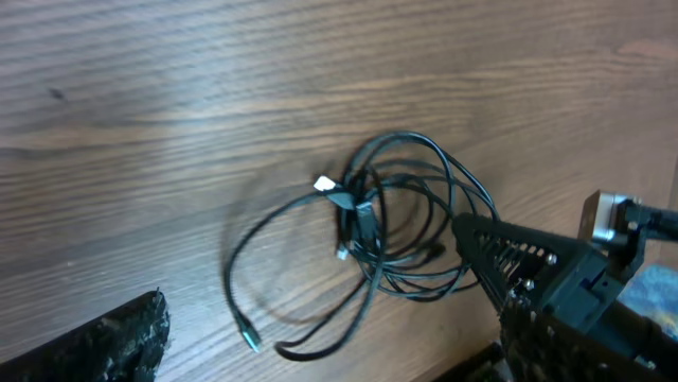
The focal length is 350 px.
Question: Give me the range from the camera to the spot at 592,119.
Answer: 47.1 centimetres

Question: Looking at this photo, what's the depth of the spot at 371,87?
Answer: 29.6 centimetres

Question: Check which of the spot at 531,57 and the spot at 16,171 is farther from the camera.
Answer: the spot at 531,57

